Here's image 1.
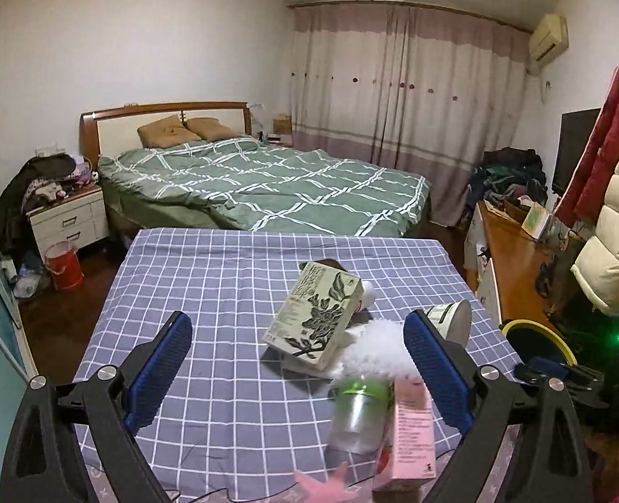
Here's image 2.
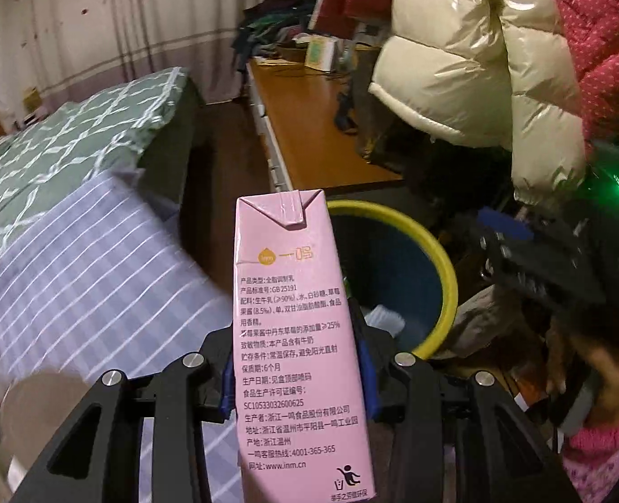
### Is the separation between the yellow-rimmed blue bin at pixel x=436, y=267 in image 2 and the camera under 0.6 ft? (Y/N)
N

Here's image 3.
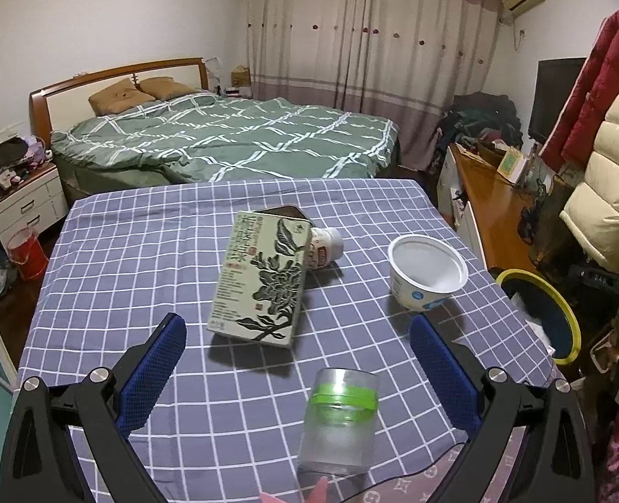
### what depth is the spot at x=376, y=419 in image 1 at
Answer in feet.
I'd say 0.7 ft.

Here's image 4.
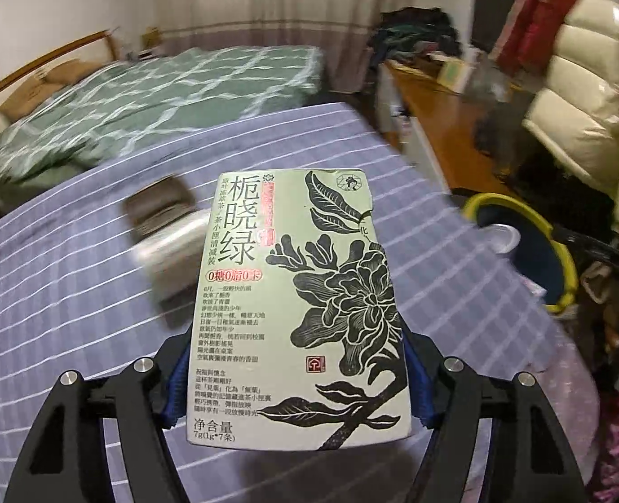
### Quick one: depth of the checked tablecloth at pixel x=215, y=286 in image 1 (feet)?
About 1.4 ft from the camera.

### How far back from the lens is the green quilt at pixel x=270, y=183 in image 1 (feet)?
I'd estimate 5.0 ft.

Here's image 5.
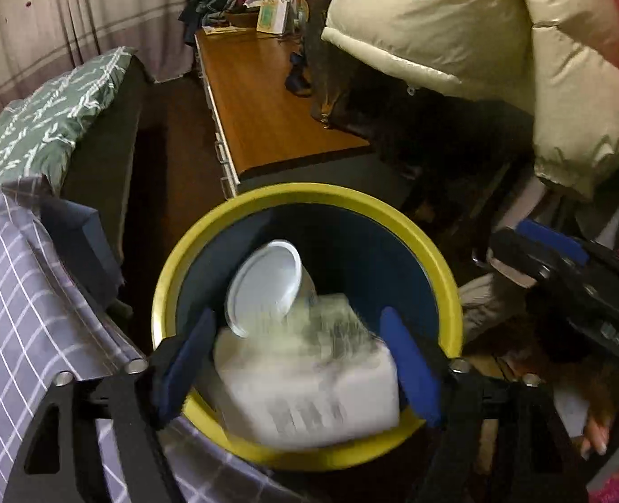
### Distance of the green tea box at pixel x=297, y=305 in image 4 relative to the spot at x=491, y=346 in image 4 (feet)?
I'd say 0.6 ft.

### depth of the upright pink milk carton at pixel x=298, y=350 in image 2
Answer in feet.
0.3 ft from the camera.

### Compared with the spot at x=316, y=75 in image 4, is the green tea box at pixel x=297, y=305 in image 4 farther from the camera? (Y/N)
N

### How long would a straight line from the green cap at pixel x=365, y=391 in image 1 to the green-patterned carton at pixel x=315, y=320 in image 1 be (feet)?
~0.3 ft

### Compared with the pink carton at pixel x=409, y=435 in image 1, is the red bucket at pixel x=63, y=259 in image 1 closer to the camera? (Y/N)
N

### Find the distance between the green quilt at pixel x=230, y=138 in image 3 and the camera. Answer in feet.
Somewhere near 4.0 ft.

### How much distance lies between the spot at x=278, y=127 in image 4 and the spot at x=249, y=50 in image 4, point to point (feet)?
Roughly 5.8 ft.

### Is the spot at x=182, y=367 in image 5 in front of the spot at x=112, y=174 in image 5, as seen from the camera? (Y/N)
Y

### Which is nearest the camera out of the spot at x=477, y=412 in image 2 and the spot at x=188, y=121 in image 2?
It looks like the spot at x=477, y=412 in image 2 is nearer.

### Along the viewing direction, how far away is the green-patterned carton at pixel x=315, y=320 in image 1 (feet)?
1.0 ft or so.

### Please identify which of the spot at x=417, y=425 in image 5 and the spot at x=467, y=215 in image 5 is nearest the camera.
Going with the spot at x=417, y=425 in image 5.

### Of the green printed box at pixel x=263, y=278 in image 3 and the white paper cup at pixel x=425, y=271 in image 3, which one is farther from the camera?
The white paper cup is further away.

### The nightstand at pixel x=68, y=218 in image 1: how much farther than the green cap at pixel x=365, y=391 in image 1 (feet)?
3.4 ft farther.

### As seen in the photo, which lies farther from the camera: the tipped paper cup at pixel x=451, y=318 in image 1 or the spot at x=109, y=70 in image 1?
That's the spot at x=109, y=70 in image 1.

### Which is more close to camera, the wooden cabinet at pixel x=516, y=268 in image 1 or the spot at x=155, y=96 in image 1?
The wooden cabinet at pixel x=516, y=268 in image 1, by the look of it.

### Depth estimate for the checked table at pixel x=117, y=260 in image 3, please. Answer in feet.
Approximately 1.0 ft.

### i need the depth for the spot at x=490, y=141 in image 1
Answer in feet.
The depth is 7.8 ft.

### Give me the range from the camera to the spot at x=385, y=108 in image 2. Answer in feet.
It's roughly 1.8 ft from the lens.

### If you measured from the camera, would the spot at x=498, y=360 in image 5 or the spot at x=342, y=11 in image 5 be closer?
The spot at x=342, y=11 in image 5, by the look of it.

